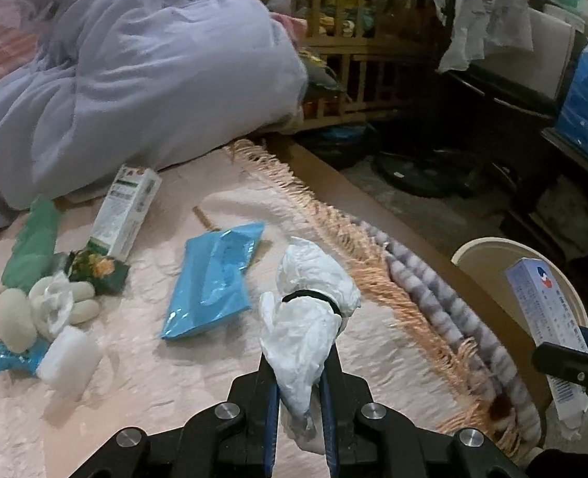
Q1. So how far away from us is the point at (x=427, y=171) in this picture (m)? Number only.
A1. 1.225

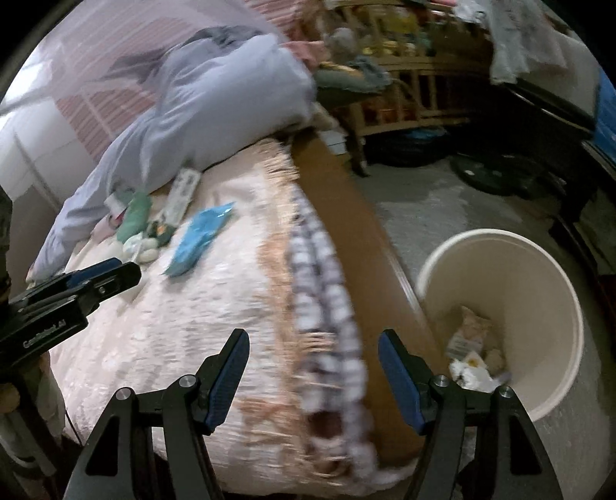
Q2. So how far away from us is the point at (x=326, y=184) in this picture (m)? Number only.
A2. 0.286

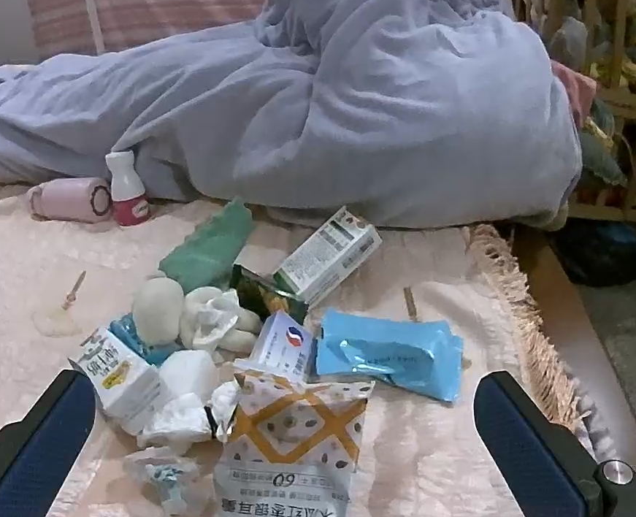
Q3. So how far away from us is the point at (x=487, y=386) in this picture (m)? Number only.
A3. 0.103

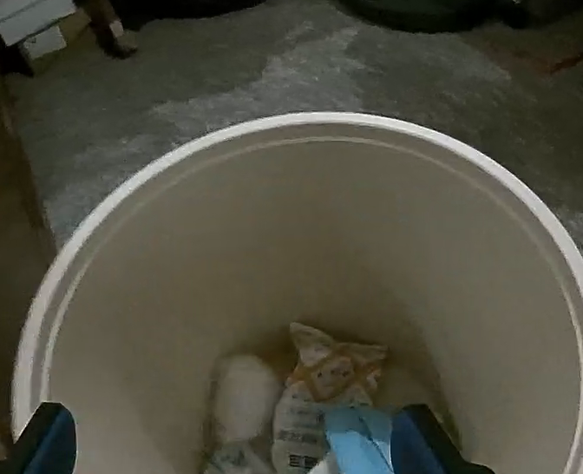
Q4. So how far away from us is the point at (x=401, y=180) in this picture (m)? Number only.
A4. 0.294

